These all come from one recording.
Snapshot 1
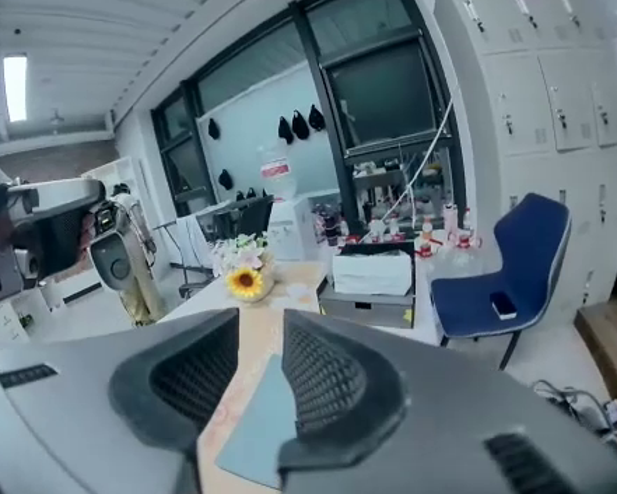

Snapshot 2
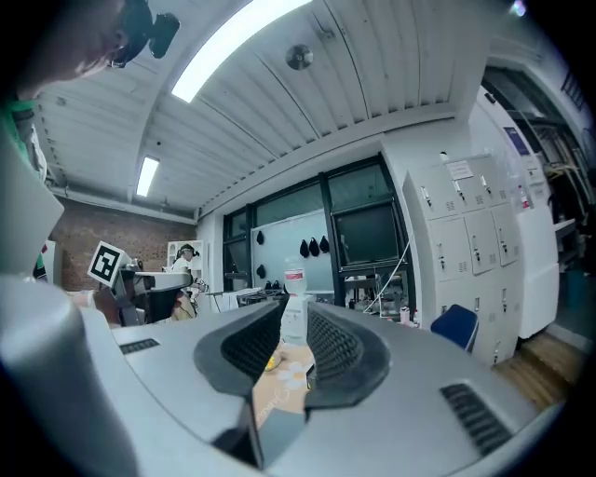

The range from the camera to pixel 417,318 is 3 feet.
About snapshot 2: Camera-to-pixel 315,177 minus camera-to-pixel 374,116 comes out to 3 feet.
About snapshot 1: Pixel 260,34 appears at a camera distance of 5 feet.
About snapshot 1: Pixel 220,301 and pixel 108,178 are 11 feet apart.
